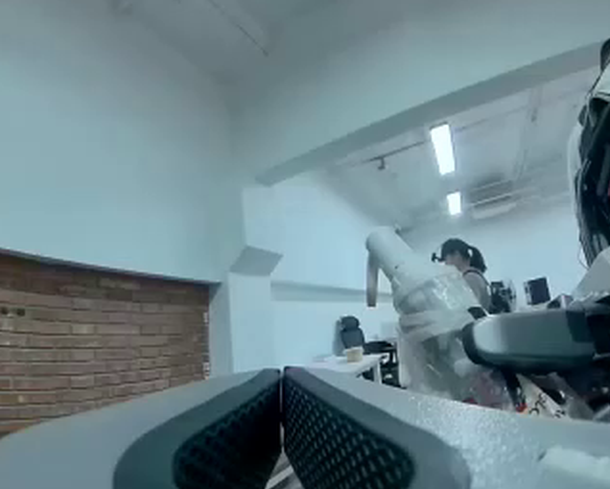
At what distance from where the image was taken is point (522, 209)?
18.373ft

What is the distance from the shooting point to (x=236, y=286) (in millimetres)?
1864

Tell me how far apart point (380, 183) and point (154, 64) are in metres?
3.837

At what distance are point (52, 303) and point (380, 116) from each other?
1969mm

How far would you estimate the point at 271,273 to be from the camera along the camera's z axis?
219.0 cm

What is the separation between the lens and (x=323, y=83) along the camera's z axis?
71.85 inches

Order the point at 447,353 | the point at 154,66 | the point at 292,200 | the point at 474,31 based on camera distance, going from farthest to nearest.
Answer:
the point at 292,200
the point at 154,66
the point at 474,31
the point at 447,353

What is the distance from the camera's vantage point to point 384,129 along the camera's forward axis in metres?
1.675

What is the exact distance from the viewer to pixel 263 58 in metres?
2.152

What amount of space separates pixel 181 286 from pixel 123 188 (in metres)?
0.687

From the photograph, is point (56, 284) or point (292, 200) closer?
point (56, 284)

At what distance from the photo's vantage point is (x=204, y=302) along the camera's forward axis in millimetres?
1840

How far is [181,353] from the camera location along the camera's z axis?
62.66 inches

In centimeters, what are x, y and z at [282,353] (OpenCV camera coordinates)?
(-18.2, 94.4, 242.9)

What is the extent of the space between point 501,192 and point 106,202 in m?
6.950

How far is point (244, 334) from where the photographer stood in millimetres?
1824

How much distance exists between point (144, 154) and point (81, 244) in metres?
0.662

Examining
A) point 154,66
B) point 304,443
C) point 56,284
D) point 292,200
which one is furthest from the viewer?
point 292,200

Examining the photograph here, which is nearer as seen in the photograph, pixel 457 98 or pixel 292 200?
pixel 457 98

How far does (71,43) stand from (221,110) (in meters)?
1.260

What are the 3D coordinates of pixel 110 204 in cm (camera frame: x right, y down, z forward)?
(-96.7, -18.9, 125.8)

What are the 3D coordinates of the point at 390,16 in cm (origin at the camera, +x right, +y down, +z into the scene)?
(61.3, -155.3, 162.5)

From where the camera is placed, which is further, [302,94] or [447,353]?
[302,94]
